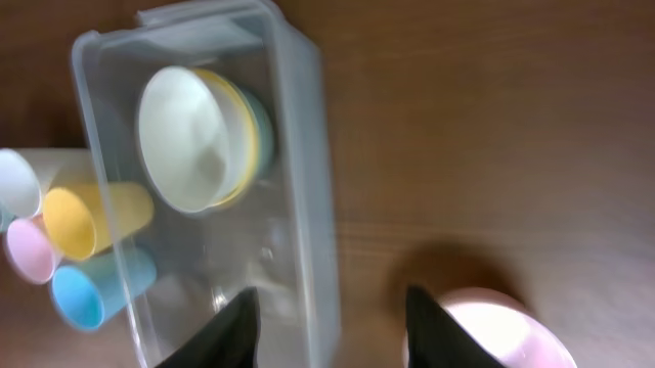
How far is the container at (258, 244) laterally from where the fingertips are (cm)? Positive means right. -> -7.5
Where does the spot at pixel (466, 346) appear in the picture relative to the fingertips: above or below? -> below
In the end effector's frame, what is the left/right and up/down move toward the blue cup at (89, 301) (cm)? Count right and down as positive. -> -27.8, 21.6
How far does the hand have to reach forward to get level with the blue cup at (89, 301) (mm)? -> 220
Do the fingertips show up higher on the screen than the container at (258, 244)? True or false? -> false
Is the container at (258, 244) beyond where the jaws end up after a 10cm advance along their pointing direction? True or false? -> true
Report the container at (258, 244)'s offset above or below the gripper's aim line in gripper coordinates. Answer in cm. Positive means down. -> 14.4
